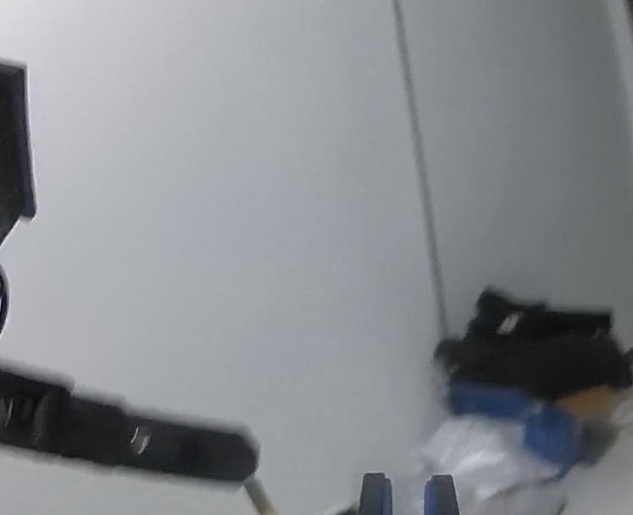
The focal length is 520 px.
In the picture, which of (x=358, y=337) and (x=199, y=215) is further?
(x=358, y=337)

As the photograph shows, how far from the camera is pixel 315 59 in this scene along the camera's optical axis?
3.943ft

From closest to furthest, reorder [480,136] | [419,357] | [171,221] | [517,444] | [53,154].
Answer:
[53,154]
[171,221]
[517,444]
[419,357]
[480,136]

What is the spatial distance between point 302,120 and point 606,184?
1.403 m

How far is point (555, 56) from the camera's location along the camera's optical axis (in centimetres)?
175.2

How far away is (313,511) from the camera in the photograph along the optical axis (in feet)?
3.739

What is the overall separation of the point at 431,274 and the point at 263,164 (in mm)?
541

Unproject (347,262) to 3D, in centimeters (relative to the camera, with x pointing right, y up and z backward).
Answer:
(7.1, -1.2, -122.5)

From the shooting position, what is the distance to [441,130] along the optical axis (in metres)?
1.406

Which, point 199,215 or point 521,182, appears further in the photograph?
point 521,182

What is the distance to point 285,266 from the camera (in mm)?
1145

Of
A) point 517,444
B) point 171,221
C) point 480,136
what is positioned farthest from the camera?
point 480,136

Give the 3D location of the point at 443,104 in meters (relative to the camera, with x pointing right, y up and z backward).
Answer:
(0.344, 0.444, -1.419)

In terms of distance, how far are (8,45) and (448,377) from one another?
1.314 meters

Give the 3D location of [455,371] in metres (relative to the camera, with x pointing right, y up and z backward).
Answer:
(0.350, -0.284, -1.264)

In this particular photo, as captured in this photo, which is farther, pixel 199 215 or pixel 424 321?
pixel 424 321

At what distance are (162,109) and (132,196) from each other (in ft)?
0.617

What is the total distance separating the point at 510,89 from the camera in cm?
158.9

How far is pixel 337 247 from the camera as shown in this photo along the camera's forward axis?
1.215m

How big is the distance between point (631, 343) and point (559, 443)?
1.147 meters

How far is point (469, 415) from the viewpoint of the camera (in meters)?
1.261

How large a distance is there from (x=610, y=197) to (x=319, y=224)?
1.412 metres

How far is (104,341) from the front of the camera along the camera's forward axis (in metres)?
0.942
